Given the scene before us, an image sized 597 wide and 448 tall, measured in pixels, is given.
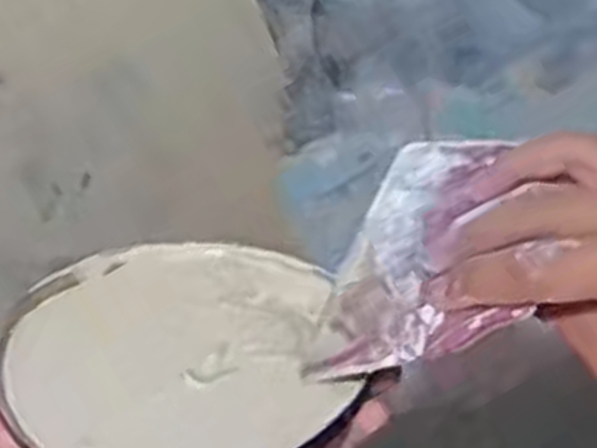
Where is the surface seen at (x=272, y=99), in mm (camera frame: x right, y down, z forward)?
(-14, -71, 654)

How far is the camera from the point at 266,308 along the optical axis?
504 mm

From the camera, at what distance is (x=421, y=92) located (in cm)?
70.0

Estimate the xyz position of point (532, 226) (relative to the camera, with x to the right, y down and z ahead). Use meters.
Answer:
(0.085, 0.001, 0.405)

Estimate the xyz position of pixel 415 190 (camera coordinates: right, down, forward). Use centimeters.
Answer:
(5.1, -1.5, 48.8)

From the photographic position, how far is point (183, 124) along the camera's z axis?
646 mm

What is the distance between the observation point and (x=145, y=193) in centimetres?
66.8

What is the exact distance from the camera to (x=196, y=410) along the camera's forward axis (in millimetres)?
441

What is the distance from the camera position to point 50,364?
1.512 ft

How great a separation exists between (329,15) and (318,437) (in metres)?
0.278

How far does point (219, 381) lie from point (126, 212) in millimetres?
235

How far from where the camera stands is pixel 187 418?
43.7 cm

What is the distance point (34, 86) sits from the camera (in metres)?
0.594

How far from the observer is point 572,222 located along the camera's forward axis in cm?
39.8
